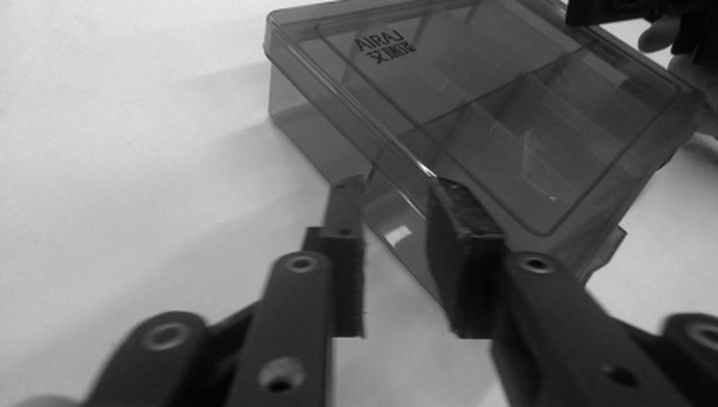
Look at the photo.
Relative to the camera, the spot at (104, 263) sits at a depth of 12cm.
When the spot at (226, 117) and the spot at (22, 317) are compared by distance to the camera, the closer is the spot at (22, 317).
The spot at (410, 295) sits 14cm from the camera.
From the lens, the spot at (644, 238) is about 19cm away.
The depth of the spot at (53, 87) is 15cm.
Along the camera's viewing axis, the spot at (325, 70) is 13cm out.
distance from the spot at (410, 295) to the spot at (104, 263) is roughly 10cm
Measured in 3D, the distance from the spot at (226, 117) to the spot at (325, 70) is 6cm.
